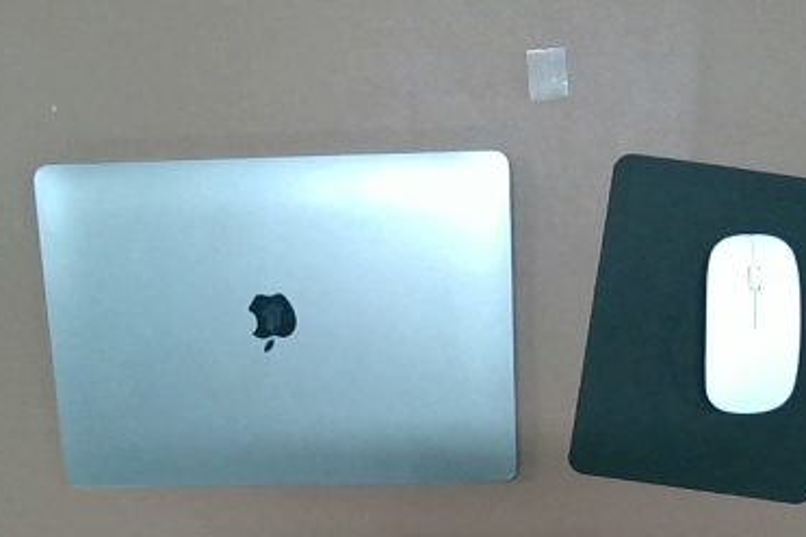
In real life, the mouse is about 11.0 cm long.
The estimated width of the silver laptop is 20.9 cm.
Measured along its longest side, the silver laptop is about 30.1 cm.
The mouse measures 5.9 cm across.
